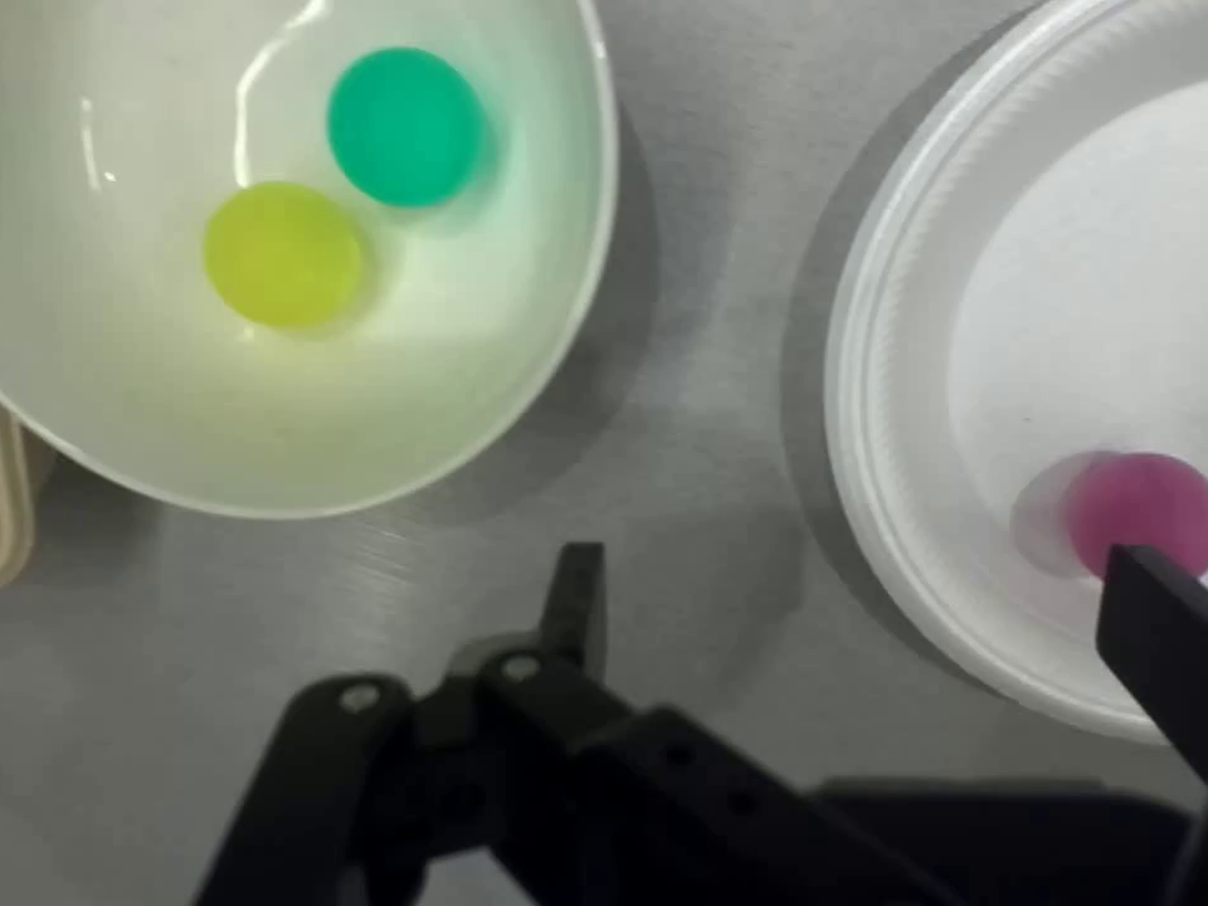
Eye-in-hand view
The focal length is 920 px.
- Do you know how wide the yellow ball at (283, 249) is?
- approx. 4.3 cm
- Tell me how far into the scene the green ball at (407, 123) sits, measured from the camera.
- approx. 24.3 cm
